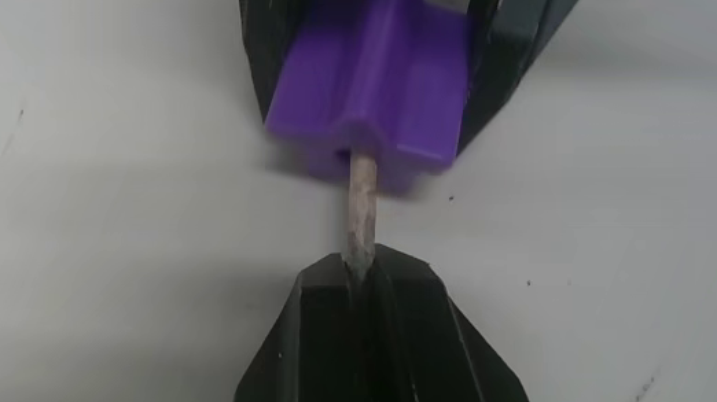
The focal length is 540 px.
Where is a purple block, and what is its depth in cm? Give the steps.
Pixel: (374, 74)
Opposite edges: (287, 55), (465, 89)
Apparent size = √((465 − 287)² + (89 − 55)²) = 181 px
Physical size ≈ 3.1 cm
Depth = focal length × physical size ÷ apparent size = 540 × 3.1 ÷ 181 = 9.2 cm
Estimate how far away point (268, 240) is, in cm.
10.6
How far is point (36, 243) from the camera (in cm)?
10.8
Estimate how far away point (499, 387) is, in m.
0.064
